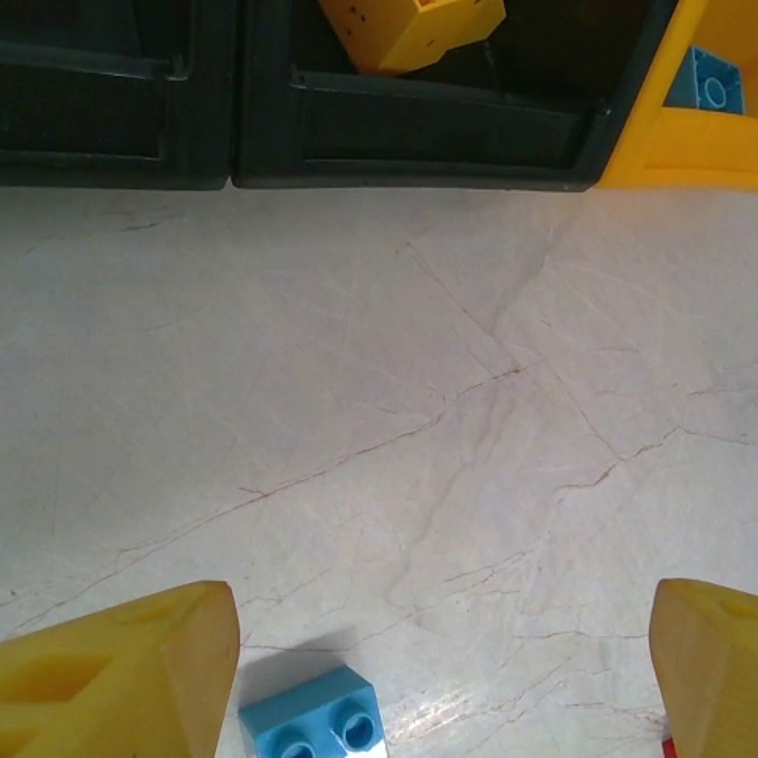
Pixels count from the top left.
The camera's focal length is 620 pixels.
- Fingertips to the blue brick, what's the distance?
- 0.083 m
